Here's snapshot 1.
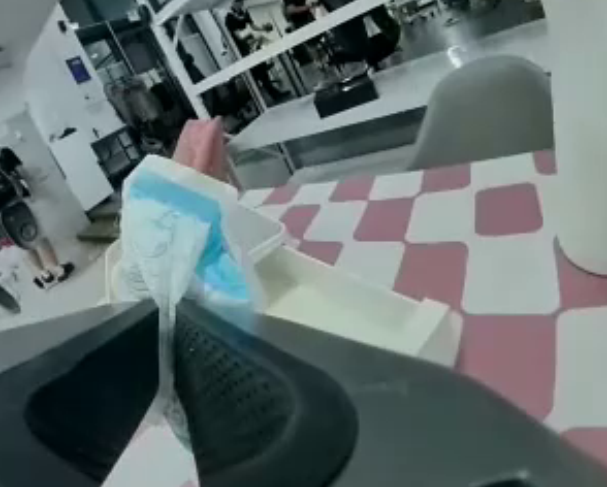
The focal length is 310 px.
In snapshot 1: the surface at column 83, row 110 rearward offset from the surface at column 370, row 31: 1.53 m.
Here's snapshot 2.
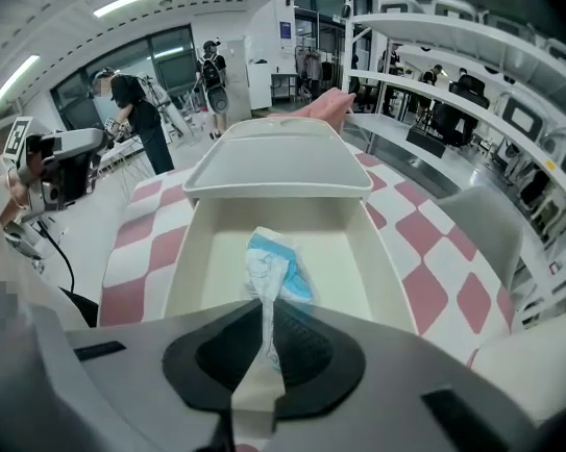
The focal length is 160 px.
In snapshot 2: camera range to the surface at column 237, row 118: 3.22 m.
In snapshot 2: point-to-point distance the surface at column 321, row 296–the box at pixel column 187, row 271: 0.13 m.
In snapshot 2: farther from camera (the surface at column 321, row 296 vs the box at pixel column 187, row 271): The surface at column 321, row 296.
